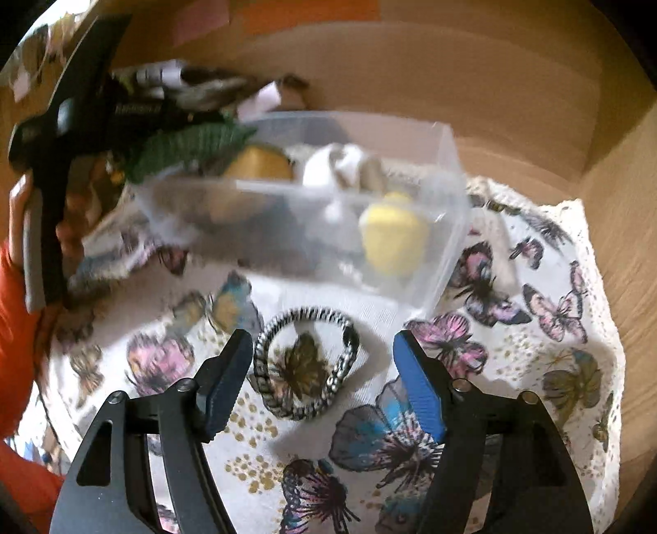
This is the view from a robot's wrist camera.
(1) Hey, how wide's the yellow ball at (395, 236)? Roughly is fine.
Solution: 3 cm.
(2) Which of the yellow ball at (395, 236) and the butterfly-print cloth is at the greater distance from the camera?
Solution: The butterfly-print cloth.
